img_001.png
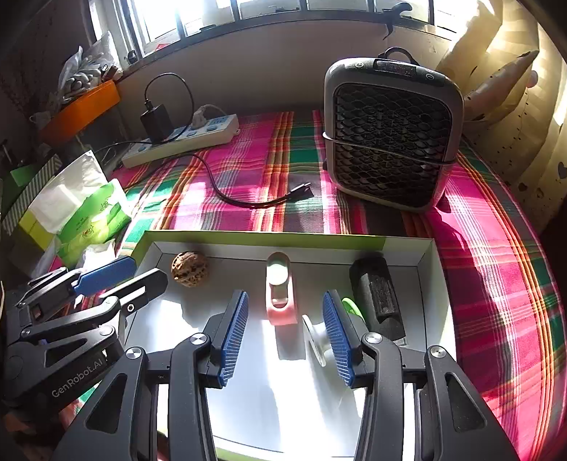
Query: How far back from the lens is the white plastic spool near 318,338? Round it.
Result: 11 cm
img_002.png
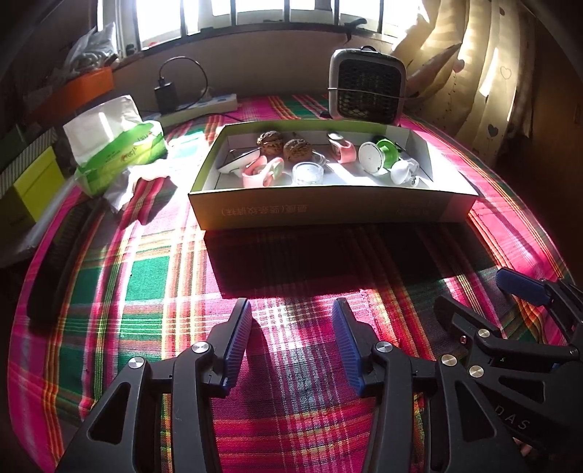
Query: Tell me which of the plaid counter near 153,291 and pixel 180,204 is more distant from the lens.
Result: pixel 180,204
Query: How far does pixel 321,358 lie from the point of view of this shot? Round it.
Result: 11 cm
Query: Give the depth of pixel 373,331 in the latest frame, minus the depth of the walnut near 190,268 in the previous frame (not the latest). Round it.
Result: -7 cm
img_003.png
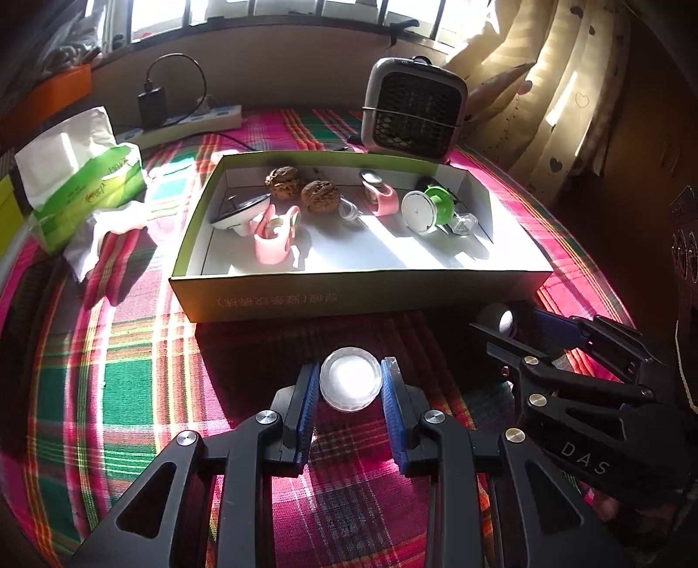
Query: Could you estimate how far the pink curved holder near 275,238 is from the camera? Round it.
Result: 15 cm
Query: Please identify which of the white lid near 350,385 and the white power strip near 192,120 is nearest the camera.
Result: the white lid
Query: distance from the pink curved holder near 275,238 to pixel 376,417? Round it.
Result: 11 cm
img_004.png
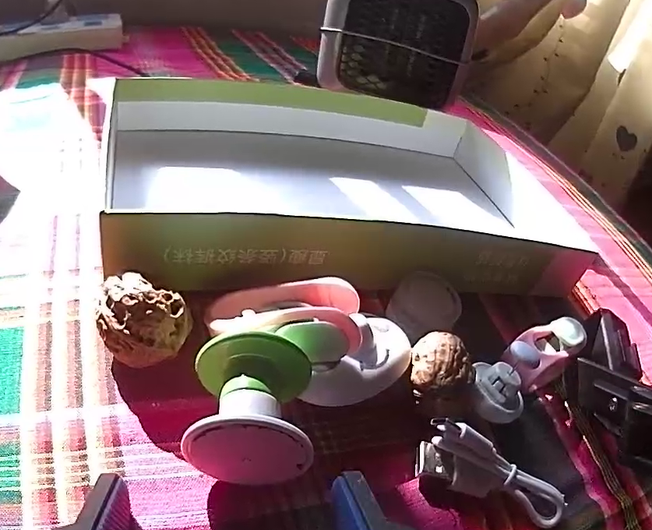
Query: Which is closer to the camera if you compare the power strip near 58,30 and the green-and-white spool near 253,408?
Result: the green-and-white spool
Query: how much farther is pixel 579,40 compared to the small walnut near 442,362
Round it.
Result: 55 cm
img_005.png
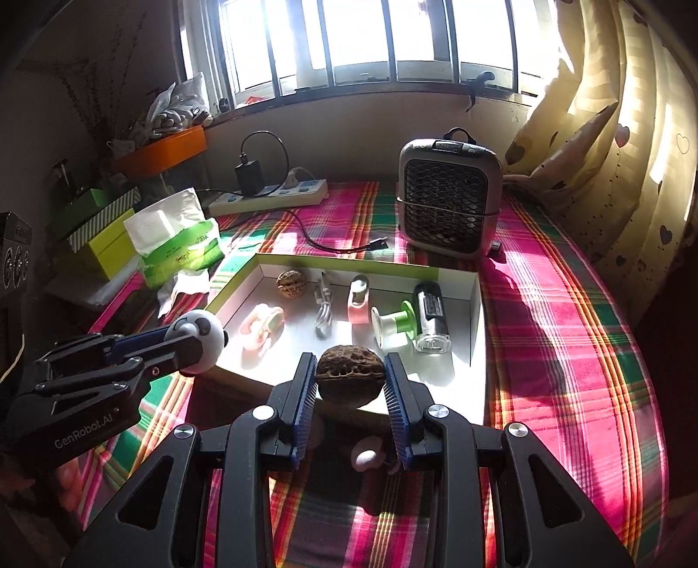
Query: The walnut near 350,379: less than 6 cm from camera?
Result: no
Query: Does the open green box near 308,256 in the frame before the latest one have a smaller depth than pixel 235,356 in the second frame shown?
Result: no
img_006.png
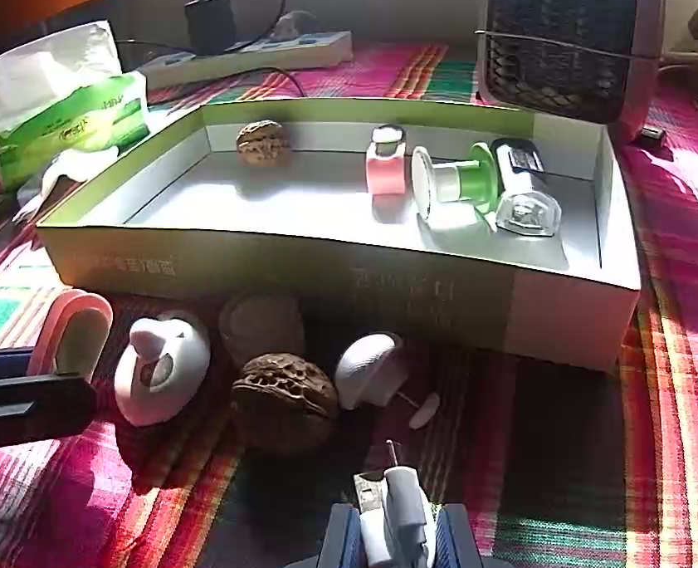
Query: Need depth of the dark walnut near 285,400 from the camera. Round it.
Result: 13 cm
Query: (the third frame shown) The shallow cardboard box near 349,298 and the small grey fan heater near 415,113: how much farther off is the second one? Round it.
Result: 11 cm
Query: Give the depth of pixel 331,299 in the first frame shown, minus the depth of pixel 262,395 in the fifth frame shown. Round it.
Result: -8 cm
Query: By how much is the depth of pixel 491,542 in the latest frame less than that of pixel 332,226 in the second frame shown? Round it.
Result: 6 cm
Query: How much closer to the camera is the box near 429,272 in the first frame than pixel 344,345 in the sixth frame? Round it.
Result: 4 cm
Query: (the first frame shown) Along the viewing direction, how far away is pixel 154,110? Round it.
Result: 31 cm
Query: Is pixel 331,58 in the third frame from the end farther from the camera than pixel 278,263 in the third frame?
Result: yes
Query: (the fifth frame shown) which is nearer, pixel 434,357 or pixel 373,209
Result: pixel 434,357
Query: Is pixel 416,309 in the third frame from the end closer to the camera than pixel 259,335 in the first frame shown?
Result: no
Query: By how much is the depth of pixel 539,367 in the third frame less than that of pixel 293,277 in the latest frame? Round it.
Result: 8 cm
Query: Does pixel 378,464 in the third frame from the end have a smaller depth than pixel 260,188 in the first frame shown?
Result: yes
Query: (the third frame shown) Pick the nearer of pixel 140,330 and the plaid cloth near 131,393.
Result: the plaid cloth near 131,393
